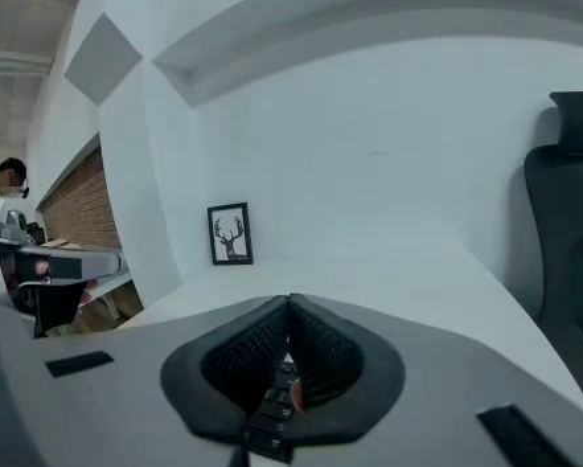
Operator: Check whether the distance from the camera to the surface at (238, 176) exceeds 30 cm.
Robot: Yep
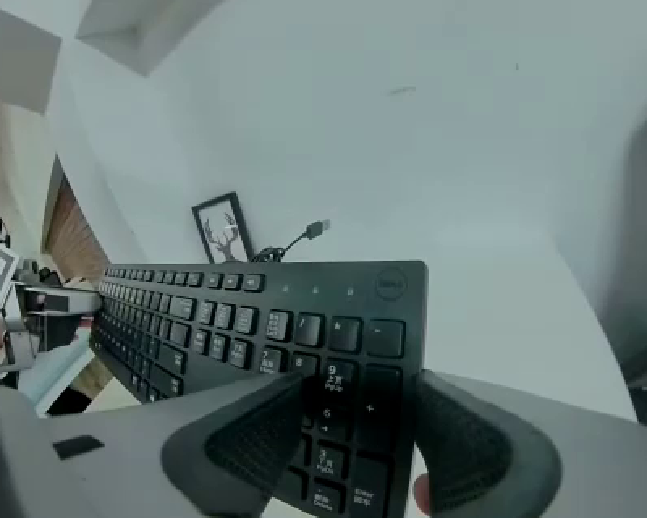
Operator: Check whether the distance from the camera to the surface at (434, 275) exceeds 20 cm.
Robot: Yep
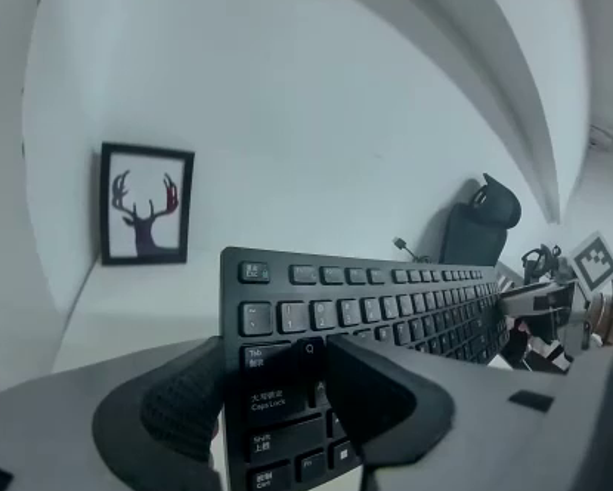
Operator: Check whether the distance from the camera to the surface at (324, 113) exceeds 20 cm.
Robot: Yep
